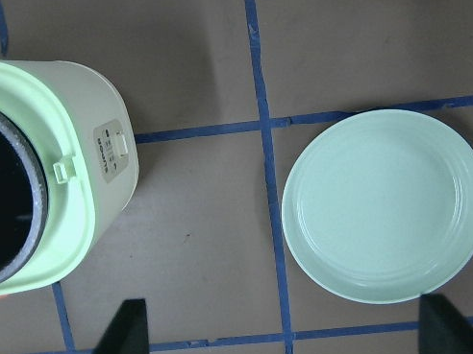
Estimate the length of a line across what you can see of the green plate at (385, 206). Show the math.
Physical span ≈ 19.9 cm
Endpoints: (385, 110), (385, 302)
Apparent span = 302 - 110 = 192 px
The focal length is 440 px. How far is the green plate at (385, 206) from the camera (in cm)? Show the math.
Distance = focal length × physical span / apparent span = 440 × 19.9 / 192 = 45.6 cm
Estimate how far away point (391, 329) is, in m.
0.49
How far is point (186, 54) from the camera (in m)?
0.43
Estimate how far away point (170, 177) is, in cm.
46.0
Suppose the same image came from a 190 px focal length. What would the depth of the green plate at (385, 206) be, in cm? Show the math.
Distance = focal length × physical span / apparent span = 190 × 19.9 / 192 = 19.7 cm
